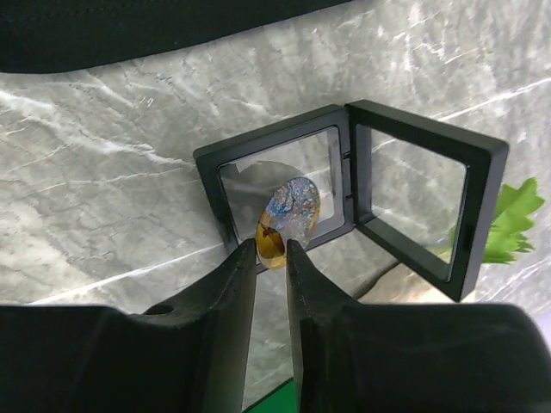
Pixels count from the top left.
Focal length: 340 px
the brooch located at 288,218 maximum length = 0.046 metres
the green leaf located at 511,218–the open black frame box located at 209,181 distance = 0.192 metres
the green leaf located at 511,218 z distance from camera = 0.213 metres
